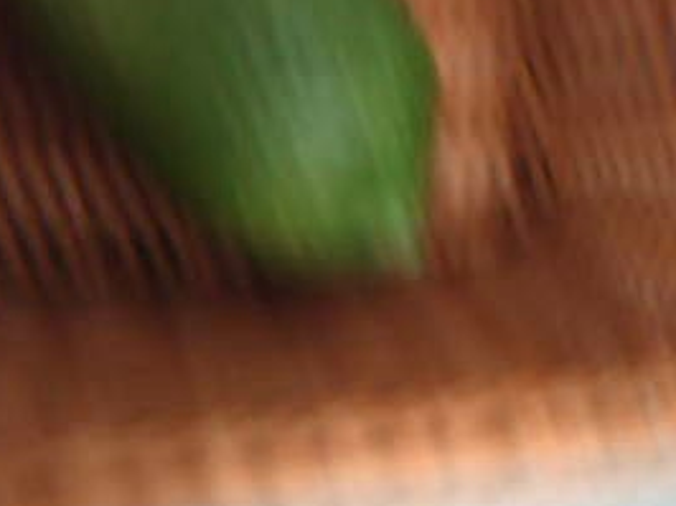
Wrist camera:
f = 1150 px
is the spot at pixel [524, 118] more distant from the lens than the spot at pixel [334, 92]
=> yes
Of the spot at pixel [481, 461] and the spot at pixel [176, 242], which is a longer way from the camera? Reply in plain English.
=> In terms of distance to the camera, between the spot at pixel [481, 461] and the spot at pixel [176, 242] the larger belongs to the spot at pixel [176, 242].
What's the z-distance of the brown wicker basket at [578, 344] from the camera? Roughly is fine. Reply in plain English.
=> From the viewpoint of this photo, the brown wicker basket at [578, 344] is 0.21 m away.
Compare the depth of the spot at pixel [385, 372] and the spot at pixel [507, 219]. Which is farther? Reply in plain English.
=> When the spot at pixel [385, 372] and the spot at pixel [507, 219] are compared by camera distance, the farther is the spot at pixel [507, 219].
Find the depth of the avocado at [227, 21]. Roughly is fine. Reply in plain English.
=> The camera sees the avocado at [227, 21] at a depth of 0.18 m.
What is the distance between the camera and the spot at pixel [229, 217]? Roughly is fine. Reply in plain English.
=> Along the camera's viewing axis, the spot at pixel [229, 217] is 0.19 m out.
